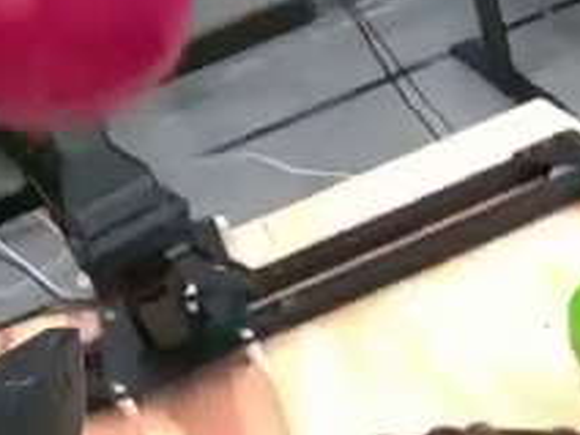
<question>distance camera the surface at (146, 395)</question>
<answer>~0.68 metres</answer>
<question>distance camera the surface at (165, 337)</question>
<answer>~0.69 metres</answer>
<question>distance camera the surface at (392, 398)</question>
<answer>~0.60 metres</answer>
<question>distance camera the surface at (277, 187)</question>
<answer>~2.86 metres</answer>
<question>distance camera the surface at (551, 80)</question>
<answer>~2.91 metres</answer>
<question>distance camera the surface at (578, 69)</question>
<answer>~2.91 metres</answer>
